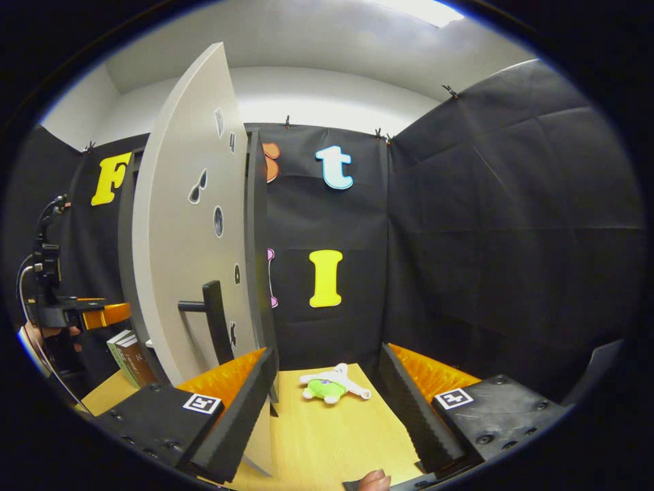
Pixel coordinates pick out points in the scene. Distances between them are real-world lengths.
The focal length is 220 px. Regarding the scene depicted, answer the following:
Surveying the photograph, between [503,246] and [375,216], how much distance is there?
0.711 meters

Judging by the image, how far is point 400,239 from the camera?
1.064 m

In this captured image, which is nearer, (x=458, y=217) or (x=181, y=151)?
(x=181, y=151)

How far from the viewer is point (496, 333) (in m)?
0.474

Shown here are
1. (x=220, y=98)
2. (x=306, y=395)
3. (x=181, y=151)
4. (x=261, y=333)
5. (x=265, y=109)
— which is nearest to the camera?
(x=181, y=151)

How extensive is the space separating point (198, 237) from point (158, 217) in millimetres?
77

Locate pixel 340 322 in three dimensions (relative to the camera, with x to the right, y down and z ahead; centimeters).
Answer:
(7.2, 45.9, 108.9)

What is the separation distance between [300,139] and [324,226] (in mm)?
520

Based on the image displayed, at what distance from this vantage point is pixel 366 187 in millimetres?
1105

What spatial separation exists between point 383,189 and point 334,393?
3.635 ft

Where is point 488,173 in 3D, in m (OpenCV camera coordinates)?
(0.503, -0.257, 0.506)

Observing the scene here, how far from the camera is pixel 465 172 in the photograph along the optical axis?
60.6 cm

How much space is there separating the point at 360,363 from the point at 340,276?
666 mm

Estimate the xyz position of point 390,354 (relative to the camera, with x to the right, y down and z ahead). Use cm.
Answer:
(4.2, 8.0, 12.3)

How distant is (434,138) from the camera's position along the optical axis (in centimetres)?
73.0

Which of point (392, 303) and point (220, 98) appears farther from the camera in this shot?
point (392, 303)

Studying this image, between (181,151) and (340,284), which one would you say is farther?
(340,284)

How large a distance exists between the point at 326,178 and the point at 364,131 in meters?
0.468

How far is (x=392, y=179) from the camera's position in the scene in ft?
3.654

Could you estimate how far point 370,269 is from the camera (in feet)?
3.702

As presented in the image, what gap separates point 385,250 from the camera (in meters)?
1.154

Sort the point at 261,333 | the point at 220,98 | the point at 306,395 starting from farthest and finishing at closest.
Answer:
the point at 306,395 → the point at 261,333 → the point at 220,98

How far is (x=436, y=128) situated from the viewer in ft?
2.292
